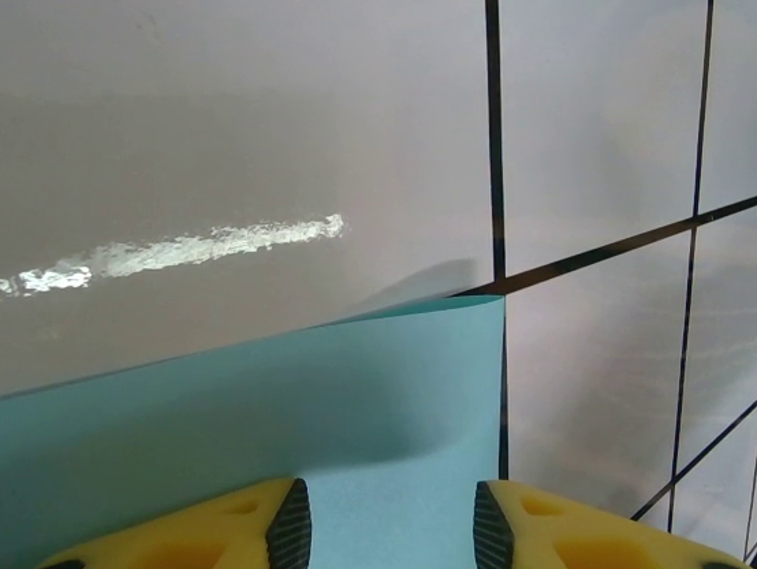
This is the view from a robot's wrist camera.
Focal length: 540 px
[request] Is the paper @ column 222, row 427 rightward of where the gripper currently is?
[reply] nope
